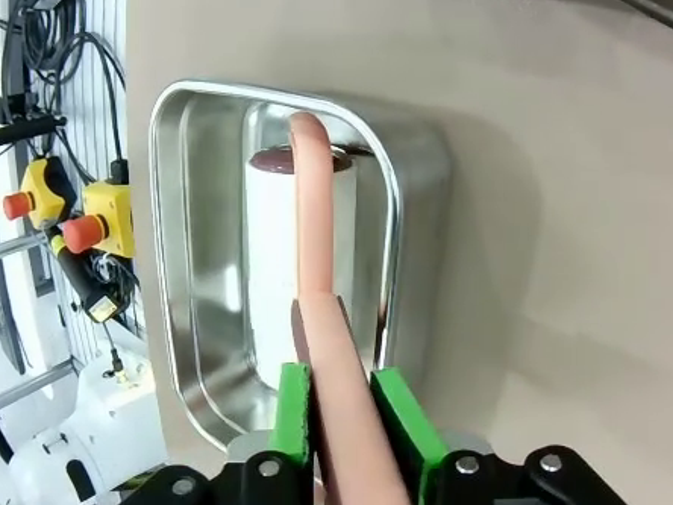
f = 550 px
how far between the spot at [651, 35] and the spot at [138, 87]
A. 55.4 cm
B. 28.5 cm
B. 28.5 cm
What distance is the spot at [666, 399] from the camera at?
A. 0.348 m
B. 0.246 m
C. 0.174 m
C. 0.174 m
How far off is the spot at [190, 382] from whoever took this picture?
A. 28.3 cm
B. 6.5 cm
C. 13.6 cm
A. 28.3 cm
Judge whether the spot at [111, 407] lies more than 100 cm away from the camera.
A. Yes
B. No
B. No
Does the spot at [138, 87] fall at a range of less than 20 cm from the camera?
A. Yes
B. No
B. No
